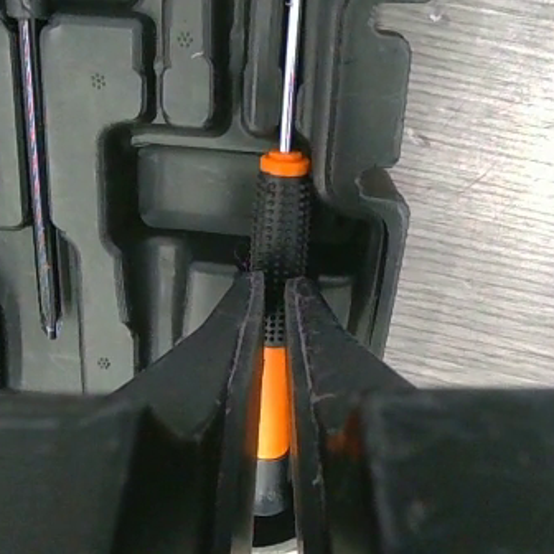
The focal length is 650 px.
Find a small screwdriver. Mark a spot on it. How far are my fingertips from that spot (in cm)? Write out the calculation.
Where the fingertips would meet: at (273, 290), depth ≈ 14.9 cm
Small screwdriver: at (282, 188), depth ≈ 13.8 cm
Ahead = object depth − fingertip depth = 13.8 − 14.9 = -1.1 cm
Right of the fingertips ≈ 0.2 cm
Down from the fingertips ≈ -2.3 cm
Total distance = √(ahead² + right² + down²) = √((-1.1)² + 0.2² + (-2.3)²) = 2.6 cm
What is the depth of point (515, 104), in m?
0.157
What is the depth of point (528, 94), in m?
0.156
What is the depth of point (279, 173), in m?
0.138
